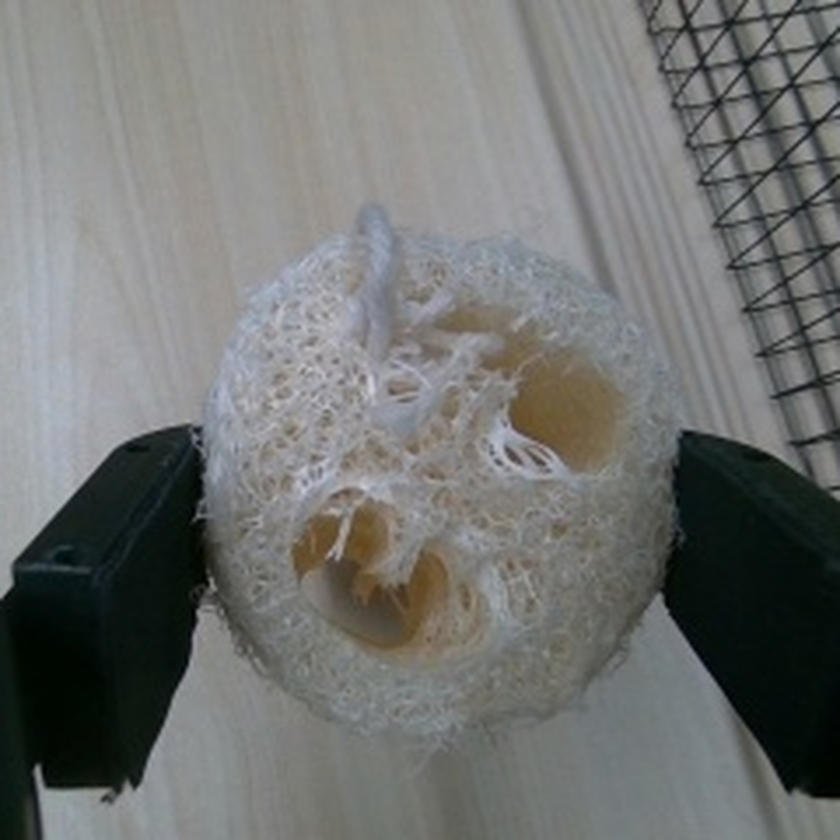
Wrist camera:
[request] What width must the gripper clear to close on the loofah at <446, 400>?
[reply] 5.7 cm
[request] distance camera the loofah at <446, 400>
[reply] 8.7 cm
